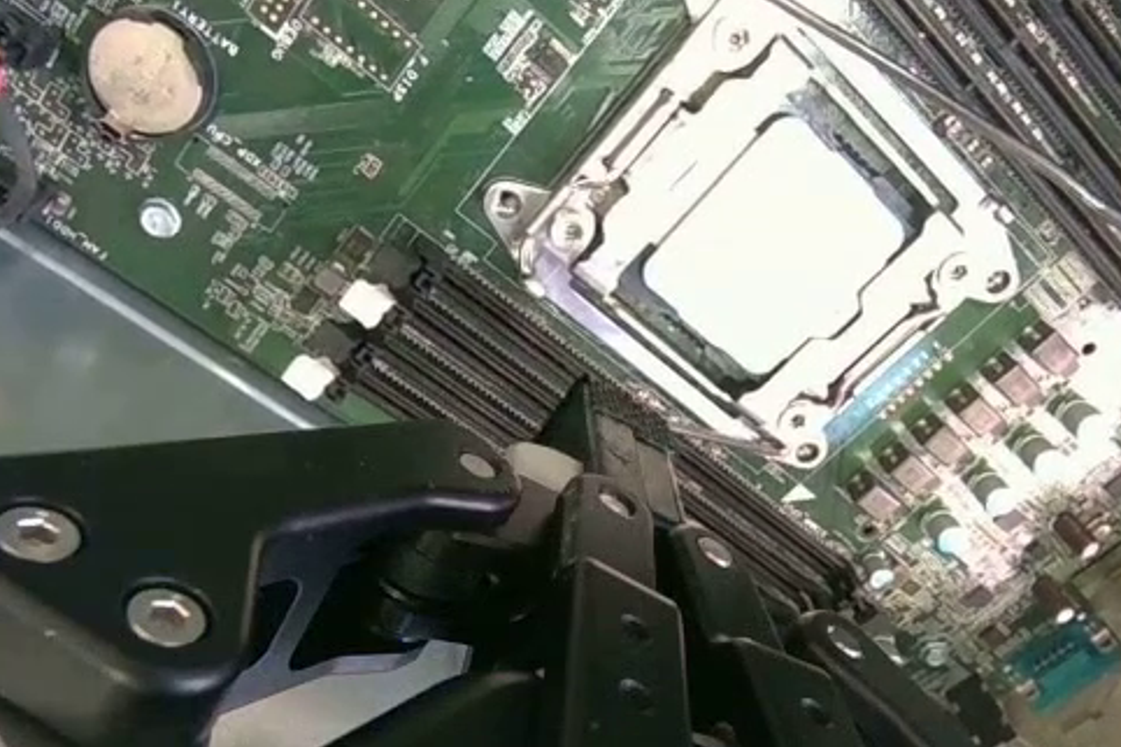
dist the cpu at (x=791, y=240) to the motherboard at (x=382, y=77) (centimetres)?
Approx. 8.7 centimetres
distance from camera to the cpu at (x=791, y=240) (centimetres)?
Approx. 18.8 centimetres
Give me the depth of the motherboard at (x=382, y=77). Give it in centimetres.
Approx. 17.5 centimetres
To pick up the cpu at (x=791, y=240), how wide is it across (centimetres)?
Approx. 4.4 centimetres
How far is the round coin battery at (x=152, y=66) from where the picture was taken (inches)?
Approx. 6.5 inches
